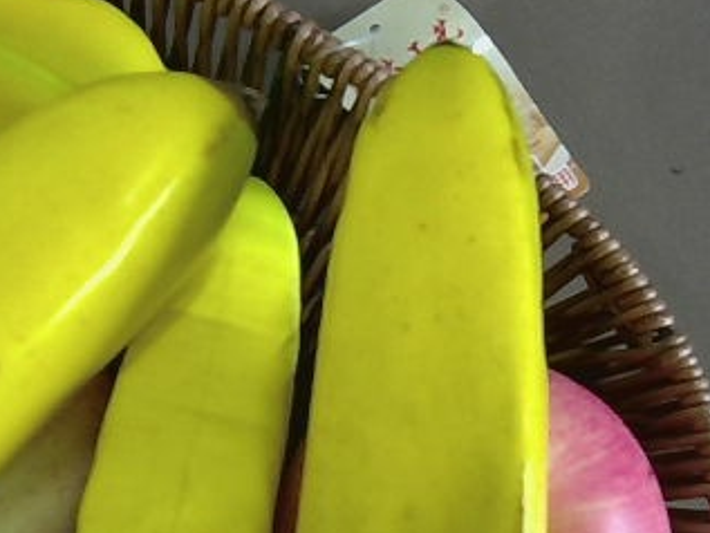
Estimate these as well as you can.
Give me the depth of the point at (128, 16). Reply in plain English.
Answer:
About 244 millimetres.
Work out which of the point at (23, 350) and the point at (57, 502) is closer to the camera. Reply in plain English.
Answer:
The point at (23, 350) is closer to the camera.
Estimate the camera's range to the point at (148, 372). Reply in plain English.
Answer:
Roughly 194 millimetres from the viewpoint.
